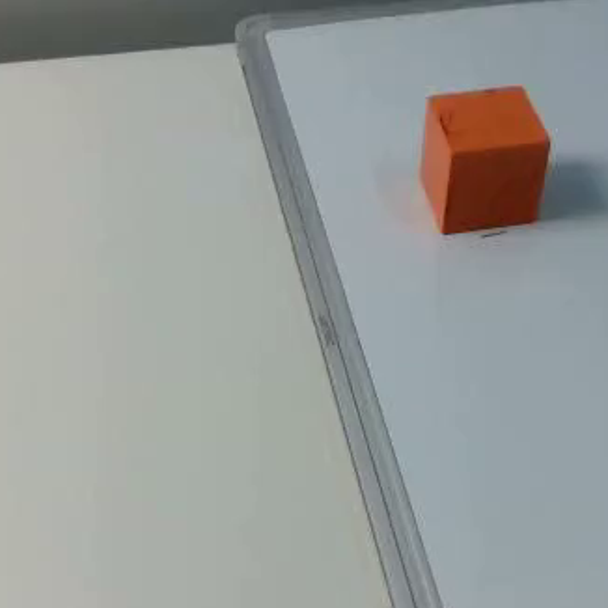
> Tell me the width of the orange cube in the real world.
Around 6.7 cm
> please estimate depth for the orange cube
Around 57.0 cm
